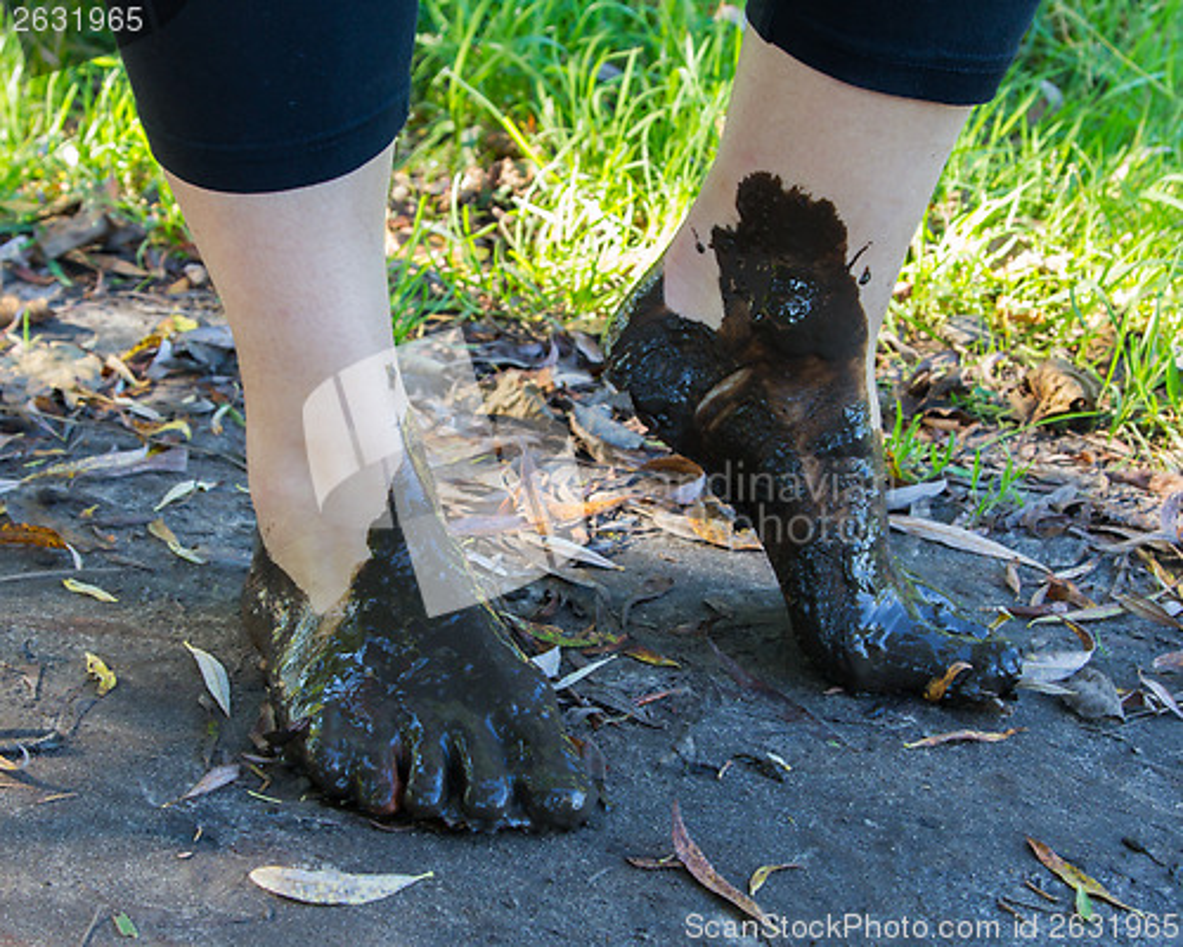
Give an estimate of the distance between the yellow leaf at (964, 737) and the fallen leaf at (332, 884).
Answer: Around 28.6 centimetres, point to point.
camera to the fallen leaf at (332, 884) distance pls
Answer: The fallen leaf at (332, 884) sits about 67.8 centimetres away.
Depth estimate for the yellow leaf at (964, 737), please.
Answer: Its depth is about 80.5 centimetres.
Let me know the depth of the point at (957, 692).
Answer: Approximately 81.7 centimetres.
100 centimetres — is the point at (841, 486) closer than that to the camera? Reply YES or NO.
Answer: YES
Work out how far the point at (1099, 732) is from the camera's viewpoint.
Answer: Approximately 82.3 centimetres.
